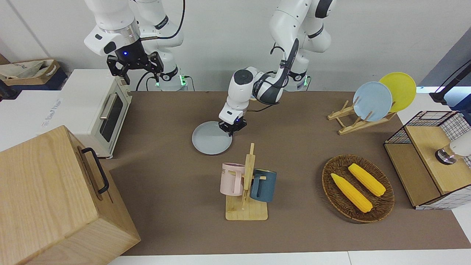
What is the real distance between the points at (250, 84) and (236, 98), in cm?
7.4
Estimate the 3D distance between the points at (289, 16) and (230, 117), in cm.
41.1
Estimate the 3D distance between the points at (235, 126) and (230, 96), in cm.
19.8
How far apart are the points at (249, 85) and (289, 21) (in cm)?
26.6
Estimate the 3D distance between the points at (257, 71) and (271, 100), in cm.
12.6
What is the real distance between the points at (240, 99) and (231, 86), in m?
0.059
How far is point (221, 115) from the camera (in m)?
0.872
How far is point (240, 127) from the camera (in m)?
1.028
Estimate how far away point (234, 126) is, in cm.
101.1
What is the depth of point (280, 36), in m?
0.805
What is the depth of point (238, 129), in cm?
103.1
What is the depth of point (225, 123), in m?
0.976
